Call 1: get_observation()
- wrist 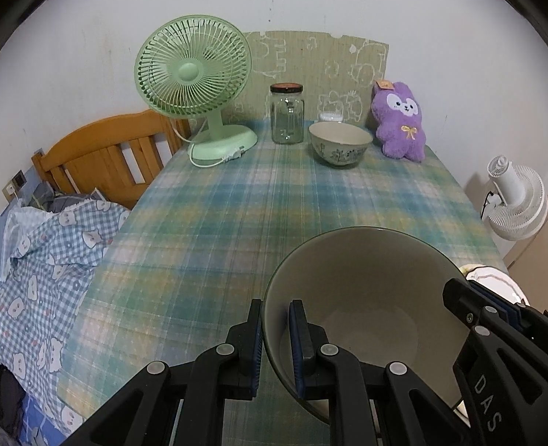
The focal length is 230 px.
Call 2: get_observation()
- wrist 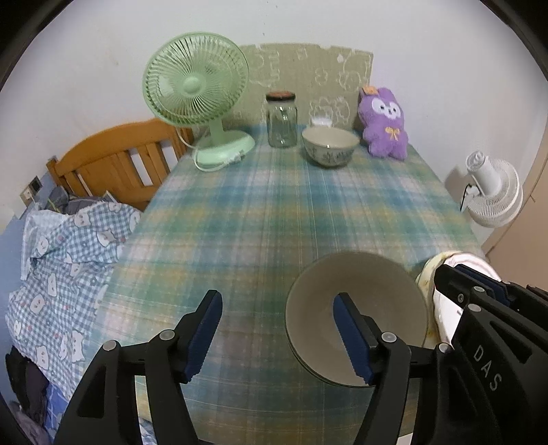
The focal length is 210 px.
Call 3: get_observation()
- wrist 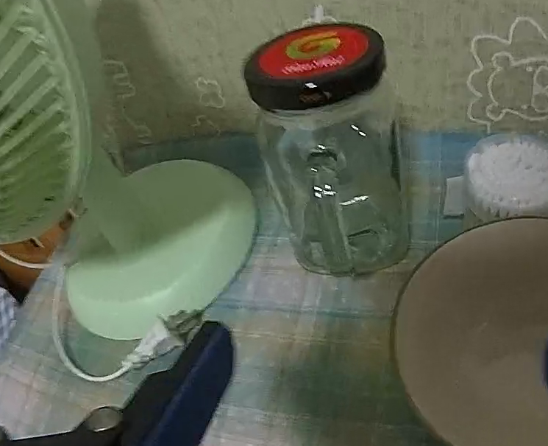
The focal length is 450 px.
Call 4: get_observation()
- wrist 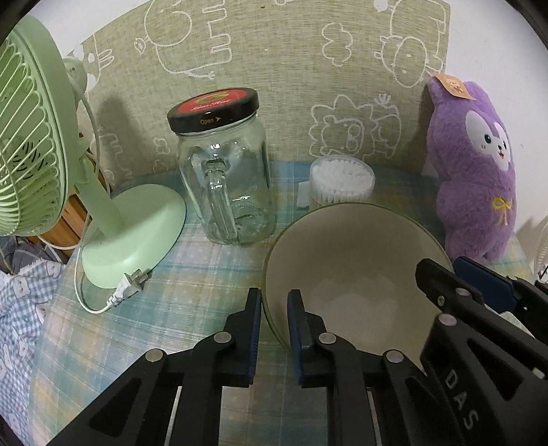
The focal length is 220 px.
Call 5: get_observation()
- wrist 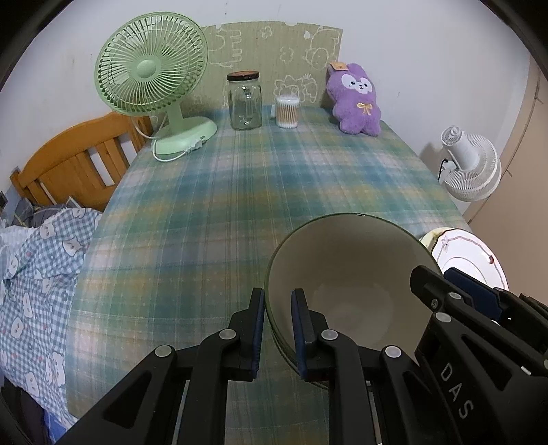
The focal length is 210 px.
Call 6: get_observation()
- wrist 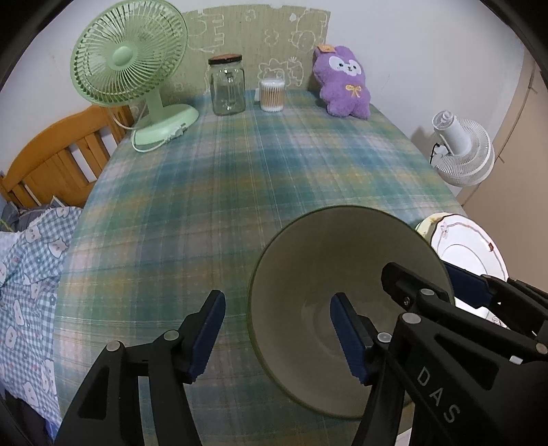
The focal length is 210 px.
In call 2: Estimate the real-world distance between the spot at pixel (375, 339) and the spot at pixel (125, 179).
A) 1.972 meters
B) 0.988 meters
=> B)
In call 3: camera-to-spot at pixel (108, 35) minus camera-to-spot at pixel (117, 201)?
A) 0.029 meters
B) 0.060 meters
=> B)
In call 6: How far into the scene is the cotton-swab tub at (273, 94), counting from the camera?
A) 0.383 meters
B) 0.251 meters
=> A)
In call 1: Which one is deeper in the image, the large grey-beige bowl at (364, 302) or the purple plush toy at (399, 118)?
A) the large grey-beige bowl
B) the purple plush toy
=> B)
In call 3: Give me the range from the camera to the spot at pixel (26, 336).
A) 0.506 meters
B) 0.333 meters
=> B)
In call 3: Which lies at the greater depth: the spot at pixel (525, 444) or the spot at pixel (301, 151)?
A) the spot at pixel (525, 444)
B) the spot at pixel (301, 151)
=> B)
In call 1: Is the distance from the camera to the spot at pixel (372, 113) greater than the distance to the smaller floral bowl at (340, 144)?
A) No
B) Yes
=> B)
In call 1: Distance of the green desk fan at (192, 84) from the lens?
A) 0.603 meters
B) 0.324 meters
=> B)
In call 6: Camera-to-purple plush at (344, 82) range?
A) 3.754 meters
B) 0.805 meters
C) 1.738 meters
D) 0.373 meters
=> D)
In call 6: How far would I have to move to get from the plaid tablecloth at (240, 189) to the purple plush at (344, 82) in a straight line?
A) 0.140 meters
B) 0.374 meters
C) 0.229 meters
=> B)
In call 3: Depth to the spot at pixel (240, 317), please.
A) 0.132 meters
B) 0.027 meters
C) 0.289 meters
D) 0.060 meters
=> C)
